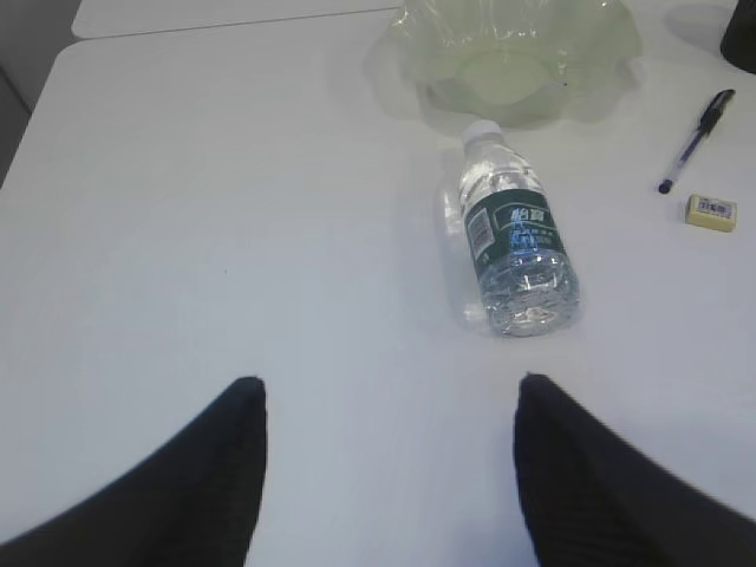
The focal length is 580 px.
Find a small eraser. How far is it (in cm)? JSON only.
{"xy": [711, 212], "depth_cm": 43.2}
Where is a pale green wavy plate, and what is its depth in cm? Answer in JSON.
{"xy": [520, 49], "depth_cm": 58.7}
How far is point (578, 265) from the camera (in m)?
0.42
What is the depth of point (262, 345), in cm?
39.4
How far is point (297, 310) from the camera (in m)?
0.41
